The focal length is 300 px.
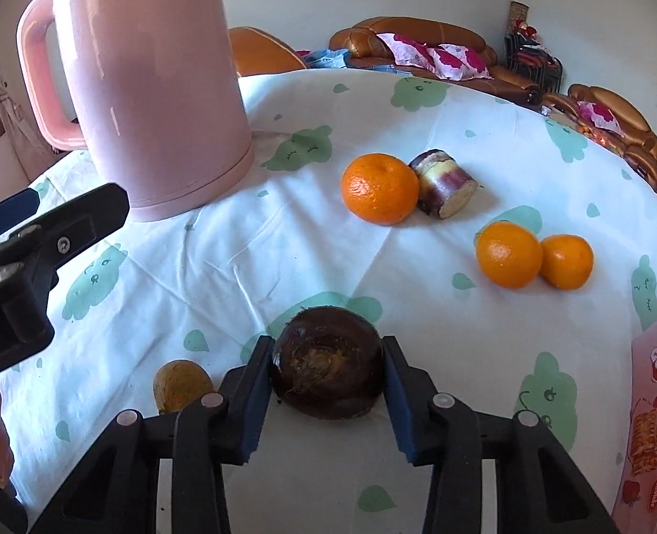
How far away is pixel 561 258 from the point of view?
0.432 feet

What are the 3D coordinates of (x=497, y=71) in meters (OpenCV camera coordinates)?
(1.790, -2.058, 2.211)

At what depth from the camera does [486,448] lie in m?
0.061

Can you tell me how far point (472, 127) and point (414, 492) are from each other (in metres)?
0.236

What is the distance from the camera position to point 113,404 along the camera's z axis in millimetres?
102

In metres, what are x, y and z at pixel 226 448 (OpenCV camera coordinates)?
(-0.025, 0.045, 0.060)

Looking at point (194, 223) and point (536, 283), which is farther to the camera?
point (194, 223)

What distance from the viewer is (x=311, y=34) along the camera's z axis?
6.036 feet

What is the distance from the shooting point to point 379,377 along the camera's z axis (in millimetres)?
100

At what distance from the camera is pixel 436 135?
0.656 ft

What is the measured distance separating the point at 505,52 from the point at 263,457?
439.8 cm

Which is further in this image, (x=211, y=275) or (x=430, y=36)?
(x=430, y=36)

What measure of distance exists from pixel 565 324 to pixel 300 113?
0.258 m

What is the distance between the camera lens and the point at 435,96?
20.2 cm

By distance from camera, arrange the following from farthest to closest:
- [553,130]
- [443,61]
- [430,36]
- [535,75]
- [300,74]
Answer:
[535,75] → [430,36] → [443,61] → [300,74] → [553,130]

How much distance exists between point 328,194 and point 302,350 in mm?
125

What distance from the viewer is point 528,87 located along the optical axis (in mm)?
2083

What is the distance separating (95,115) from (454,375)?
10.14 inches

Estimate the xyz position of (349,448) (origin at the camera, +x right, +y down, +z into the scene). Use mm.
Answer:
(8, 70, 98)

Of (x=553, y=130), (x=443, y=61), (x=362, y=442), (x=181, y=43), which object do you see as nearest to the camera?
(x=362, y=442)

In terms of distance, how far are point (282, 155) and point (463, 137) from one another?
145mm

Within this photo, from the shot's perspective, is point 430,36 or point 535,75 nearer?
point 430,36

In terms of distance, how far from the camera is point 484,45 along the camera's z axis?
221.1 centimetres
